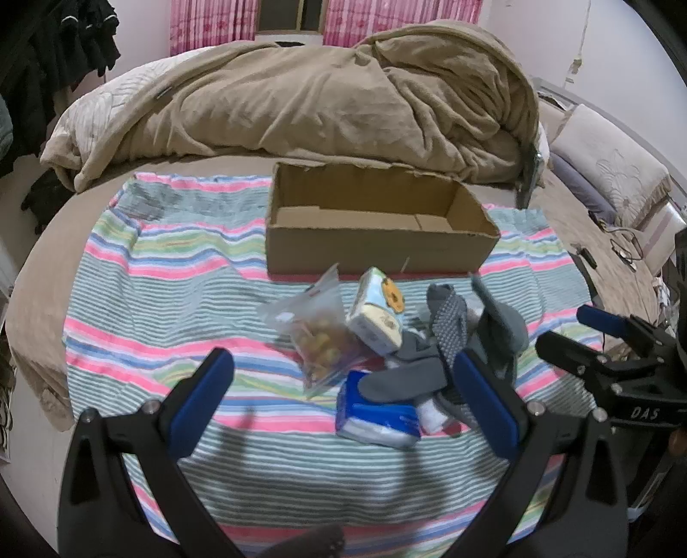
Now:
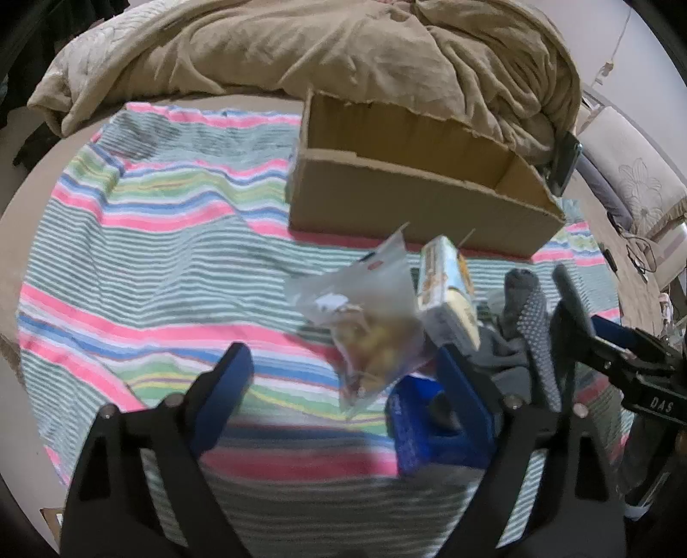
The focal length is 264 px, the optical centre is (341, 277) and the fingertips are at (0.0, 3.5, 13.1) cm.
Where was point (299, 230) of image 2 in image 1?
[275, 273]
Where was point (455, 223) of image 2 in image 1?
[390, 255]
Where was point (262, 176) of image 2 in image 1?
[248, 233]
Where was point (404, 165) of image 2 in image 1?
[358, 210]
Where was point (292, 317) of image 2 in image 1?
[269, 332]
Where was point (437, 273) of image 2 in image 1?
[362, 294]
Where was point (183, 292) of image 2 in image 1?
[197, 320]
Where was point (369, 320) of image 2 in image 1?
[311, 328]
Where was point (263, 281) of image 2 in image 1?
[250, 310]
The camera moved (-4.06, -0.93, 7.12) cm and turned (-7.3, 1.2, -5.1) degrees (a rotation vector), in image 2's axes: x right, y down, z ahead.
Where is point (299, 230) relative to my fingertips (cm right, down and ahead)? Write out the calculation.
In image 1: (275, 273)
Lens distortion: small
Without the rotation = (275, 273) rotated by (7.3, -1.2, 5.1) degrees = (270, 233)
Parallax in x = 270 - 299 = -29 px
Pixels from centre = 270 - 341 = -71 px
Depth = (focal length * move right - pixels from centre * move ahead) / parallax = (264 * (-4.06) - (-71) * 7.12) / (-29) = (-1071.84 - (-505.52)) / (-29) = -566.32 / (-29) = 19.5 cm
Right of the camera = (x - centre x) * depth / focal length = (299 - 341) * 19.5 / 264 = -3.1 cm
Down from the camera = (y - centre y) * depth / focal length = (230 - 277) * 19.5 / 264 = -3.5 cm
Offset = (right, down, depth) - fingertips = (-3.1, -3.5, 19.5) - (0.0, 3.5, 13.1) = (-3.1, -7.0, 6.4) cm
Between the fingers? no
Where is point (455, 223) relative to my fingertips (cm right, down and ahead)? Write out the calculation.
In image 1: (390, 255)
Lens distortion: too large to triangulate
Estimated depth ≈ 18.6 cm
Right of the camera ≈ 8.7 cm
Down from the camera ≈ -4.2 cm
Offset = (right, down, depth) - fingertips = (8.7, -4.2, 18.6) - (0.0, 3.5, 13.1) = (8.7, -7.7, 5.5) cm
Between the fingers? no
